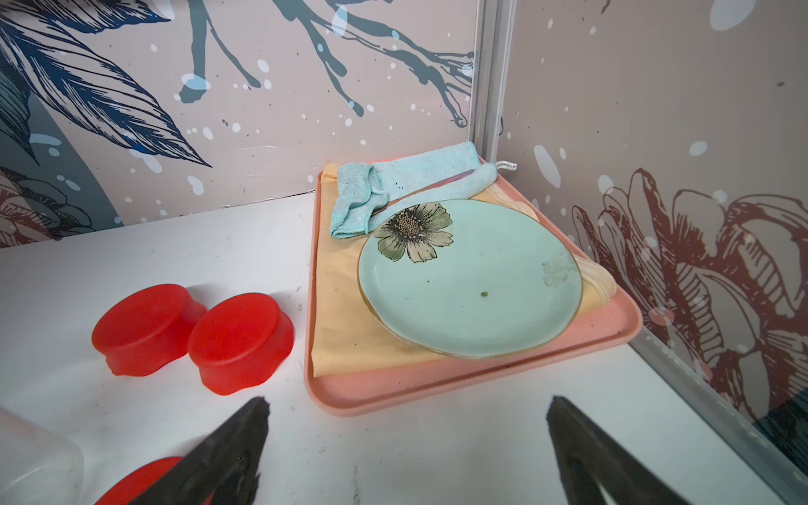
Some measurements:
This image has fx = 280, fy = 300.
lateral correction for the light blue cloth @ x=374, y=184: left
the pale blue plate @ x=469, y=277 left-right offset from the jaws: 6 cm to the right
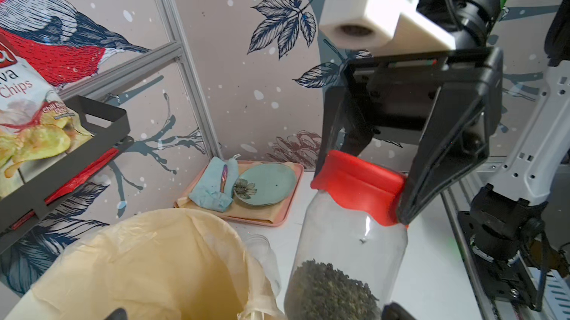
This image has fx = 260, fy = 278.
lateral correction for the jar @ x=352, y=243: right
